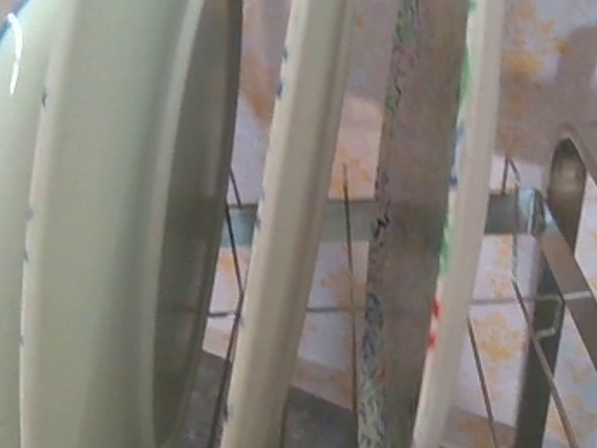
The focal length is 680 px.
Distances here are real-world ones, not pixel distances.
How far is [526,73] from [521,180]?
0.08 metres

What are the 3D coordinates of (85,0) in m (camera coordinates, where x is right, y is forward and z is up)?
(-0.034, 0.118, 0.036)

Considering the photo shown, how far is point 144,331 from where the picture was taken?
154 mm

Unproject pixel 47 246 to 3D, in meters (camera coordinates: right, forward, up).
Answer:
(-0.041, 0.117, -0.004)

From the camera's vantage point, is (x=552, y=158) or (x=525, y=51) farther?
(x=525, y=51)

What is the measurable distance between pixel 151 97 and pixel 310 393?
623 mm

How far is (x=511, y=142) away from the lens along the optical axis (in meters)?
0.44

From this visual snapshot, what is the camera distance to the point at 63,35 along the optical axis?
115mm

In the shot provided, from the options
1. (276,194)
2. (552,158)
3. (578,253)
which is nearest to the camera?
(276,194)

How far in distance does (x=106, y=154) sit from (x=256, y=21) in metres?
0.41

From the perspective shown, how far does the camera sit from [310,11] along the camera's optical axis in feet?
0.36

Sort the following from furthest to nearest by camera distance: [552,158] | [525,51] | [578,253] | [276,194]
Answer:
[578,253], [525,51], [552,158], [276,194]

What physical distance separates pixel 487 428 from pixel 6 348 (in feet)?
1.71

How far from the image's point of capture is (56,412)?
5.01 inches

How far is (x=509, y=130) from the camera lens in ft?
1.44

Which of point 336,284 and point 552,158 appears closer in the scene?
point 552,158

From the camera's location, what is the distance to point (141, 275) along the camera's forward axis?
0.15 metres

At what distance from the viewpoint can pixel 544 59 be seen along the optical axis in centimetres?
40.2

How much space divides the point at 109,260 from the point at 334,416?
1.959 feet

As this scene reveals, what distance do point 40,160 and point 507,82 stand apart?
0.36 meters

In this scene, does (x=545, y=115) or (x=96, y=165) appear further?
(x=545, y=115)

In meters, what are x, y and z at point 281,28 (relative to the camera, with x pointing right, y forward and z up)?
(-0.011, 0.509, 0.143)

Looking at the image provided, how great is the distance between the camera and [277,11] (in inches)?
19.78
